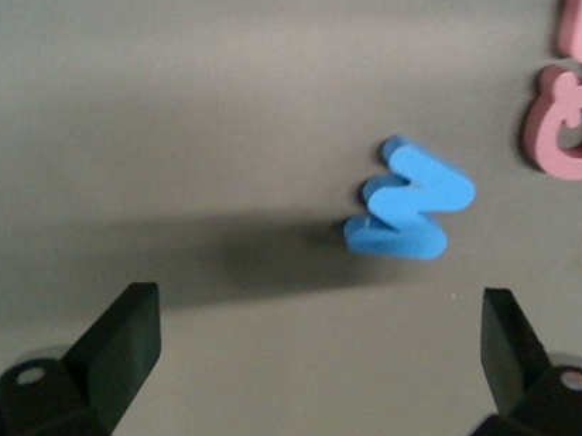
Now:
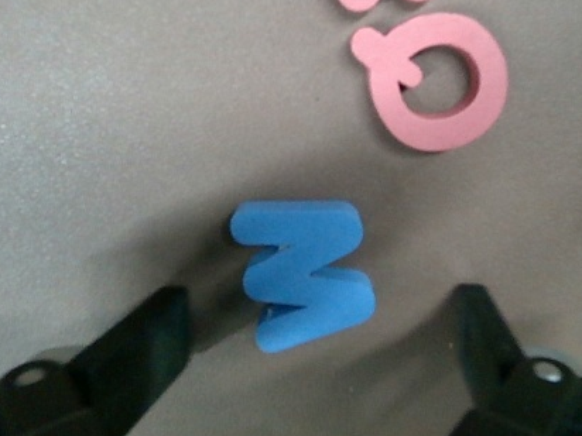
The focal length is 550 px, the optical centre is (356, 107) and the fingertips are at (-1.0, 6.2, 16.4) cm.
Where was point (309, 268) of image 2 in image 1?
[419, 206]
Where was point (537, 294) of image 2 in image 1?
[524, 288]
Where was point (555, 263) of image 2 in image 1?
[548, 274]
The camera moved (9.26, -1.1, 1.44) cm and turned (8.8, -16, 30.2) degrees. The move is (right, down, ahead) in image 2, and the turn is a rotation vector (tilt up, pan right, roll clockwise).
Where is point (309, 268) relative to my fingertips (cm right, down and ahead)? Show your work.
Same point in image 1: (419, 206)
Lens distortion: small
With the camera's turn undone = (419, 206) rotated by (-8.8, 16, -30.2) degrees = (655, 211)
Disparity in x = 655 − 309 = 346 px
Pixels from centre = 655 − 356 = 299 px
Depth = (focal length × move right − pixels from centre × move ahead) ÷ disparity = (550 × 9.26 − 299 × 1.44) ÷ 346 = (5093 − 430.56) ÷ 346 = 4662.44 ÷ 346 = 13.5 cm
Right of the camera = (x − centre x) × depth ÷ focal length = (309 − 356) × 13.5 ÷ 550 = -1.2 cm
Down from the camera = (y − centre y) × depth ÷ focal length = (268 − 107) × 13.5 ÷ 550 = 4.0 cm
Offset = (right, down, depth) − fingertips = (-1.2, 4.0, 13.5) − (-1.0, 6.2, 16.4) = (-0.2, -2.2, -2.9) cm
Between the fingers? no
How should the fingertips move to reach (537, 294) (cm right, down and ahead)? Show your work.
Same point in image 1: (524, 288)
Lens distortion: small
With the camera's turn undone = (524, 288) rotated by (-8.8, 16, -30.2) degrees = (837, 240)
Disparity in x = 837 − 537 = 300 px
Pixels from centre = 837 − 356 = 481 px
Depth = (focal length × move right − pixels from centre × move ahead) ÷ disparity = (550 × 9.26 − 481 × 1.44) ÷ 300 = (5093 − 692.64) ÷ 300 = 4400.36 ÷ 300 = 14.7 cm
Right of the camera = (x − centre x) × depth ÷ focal length = (537 − 356) × 14.7 ÷ 550 = 4.8 cm
Down from the camera = (y − centre y) × depth ÷ focal length = (294 − 107) × 14.7 ÷ 550 = 5.0 cm
Offset = (right, down, depth) − fingertips = (4.8, 5.0, 14.7) − (-1.0, 6.2, 16.4) = (5.8, -1.2, -1.7) cm
Between the fingers? no
